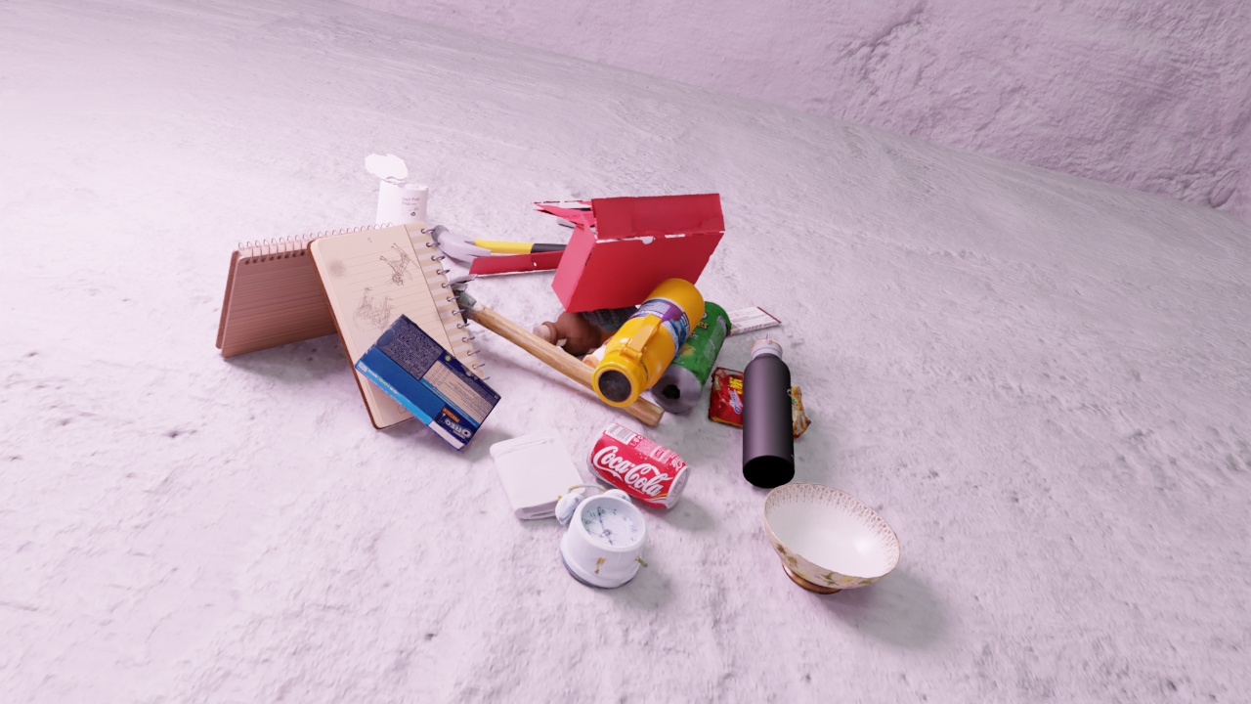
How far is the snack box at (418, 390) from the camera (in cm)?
100.5
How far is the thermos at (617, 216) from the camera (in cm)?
164.0
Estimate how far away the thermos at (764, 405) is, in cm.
112.9
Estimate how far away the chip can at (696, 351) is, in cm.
124.2
